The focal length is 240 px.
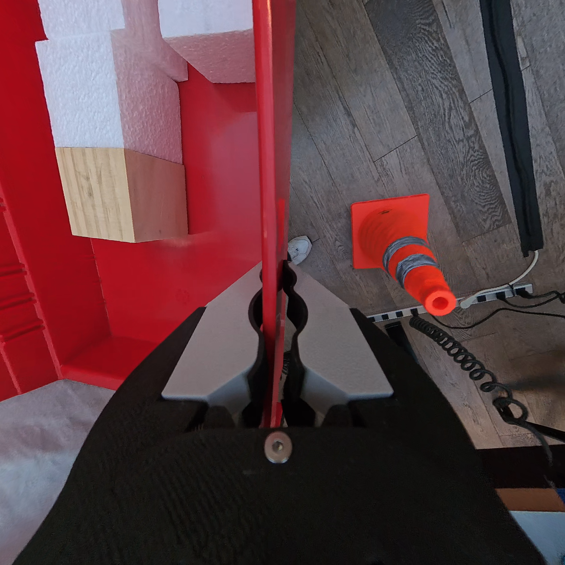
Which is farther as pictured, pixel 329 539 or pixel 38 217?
pixel 38 217

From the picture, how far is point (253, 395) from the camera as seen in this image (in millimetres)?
73

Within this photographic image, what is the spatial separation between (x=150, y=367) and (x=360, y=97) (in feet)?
3.748

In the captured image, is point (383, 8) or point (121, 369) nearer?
point (121, 369)

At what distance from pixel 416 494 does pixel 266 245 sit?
0.262 ft

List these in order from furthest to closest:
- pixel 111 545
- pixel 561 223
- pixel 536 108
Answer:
pixel 561 223
pixel 536 108
pixel 111 545

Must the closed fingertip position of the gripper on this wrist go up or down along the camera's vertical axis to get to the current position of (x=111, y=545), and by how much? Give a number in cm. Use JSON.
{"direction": "down", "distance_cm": 5.6}

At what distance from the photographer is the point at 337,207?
1057 mm

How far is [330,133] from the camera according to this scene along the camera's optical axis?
3.153 feet

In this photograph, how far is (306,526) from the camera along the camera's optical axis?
0.040 meters

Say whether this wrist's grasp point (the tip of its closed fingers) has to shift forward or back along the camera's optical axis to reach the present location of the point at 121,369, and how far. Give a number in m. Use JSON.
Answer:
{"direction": "forward", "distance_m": 0.050}

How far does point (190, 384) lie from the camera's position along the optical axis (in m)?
0.067

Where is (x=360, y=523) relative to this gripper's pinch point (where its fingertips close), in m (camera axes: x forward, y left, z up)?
(-0.113, -0.015, -0.054)

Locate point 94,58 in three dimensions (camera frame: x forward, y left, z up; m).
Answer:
(0.118, 0.094, 0.112)

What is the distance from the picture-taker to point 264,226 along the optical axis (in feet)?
0.301

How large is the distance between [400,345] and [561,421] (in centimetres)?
80.8

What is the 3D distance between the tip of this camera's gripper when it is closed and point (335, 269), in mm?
1045

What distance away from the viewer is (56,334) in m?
0.200

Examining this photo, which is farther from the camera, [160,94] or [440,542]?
[160,94]

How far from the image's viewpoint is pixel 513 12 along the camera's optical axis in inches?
28.02

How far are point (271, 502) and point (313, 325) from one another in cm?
5.1

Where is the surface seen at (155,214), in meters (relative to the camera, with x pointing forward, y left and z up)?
(0.154, 0.083, 0.044)

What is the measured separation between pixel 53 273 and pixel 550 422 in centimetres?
186.3

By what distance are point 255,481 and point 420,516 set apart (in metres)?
0.030

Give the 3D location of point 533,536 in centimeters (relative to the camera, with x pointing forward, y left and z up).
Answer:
(37.8, -40.1, -40.4)

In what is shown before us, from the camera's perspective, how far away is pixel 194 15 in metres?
0.106

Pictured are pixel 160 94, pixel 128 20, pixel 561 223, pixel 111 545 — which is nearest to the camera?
pixel 111 545
